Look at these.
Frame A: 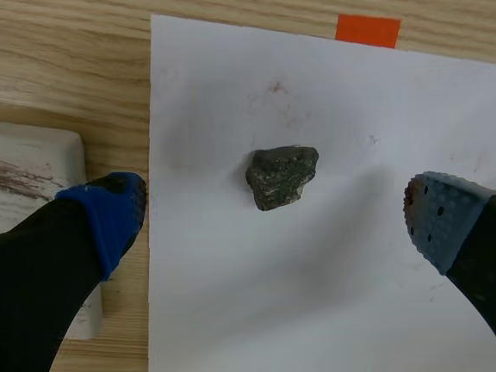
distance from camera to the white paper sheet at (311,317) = 17.1cm
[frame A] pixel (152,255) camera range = 14.8cm
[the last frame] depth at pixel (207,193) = 13.4cm
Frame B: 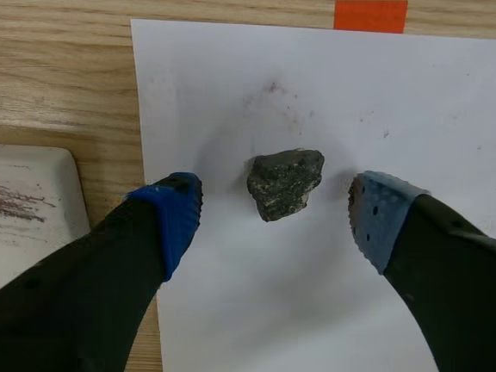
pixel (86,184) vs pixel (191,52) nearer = Pixel (191,52)
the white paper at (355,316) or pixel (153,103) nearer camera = Pixel (153,103)
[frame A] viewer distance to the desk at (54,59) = 10.9cm
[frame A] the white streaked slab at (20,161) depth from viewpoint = 11.1cm
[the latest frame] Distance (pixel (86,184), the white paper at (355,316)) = 12.8cm
